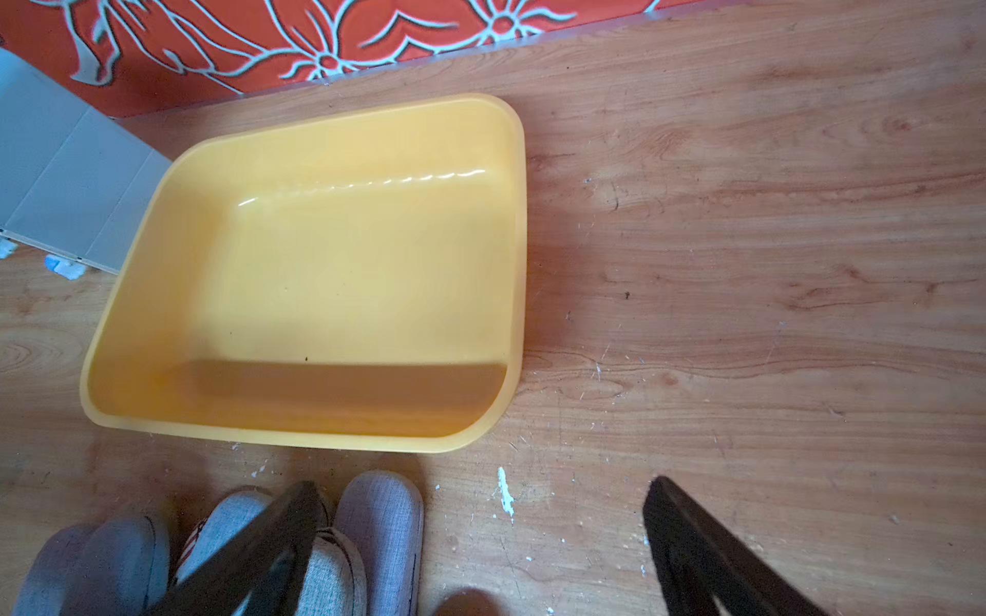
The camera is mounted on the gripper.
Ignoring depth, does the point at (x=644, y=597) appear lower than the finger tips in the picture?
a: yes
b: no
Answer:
a
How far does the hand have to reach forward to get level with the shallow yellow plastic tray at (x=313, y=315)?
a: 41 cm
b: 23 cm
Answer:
b
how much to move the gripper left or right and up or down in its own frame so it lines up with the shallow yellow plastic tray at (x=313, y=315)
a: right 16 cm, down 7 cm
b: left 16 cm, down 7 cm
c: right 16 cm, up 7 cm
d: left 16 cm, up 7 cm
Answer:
b
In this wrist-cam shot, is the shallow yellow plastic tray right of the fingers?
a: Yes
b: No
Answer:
b
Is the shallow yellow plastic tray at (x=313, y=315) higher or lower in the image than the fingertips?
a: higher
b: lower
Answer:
a
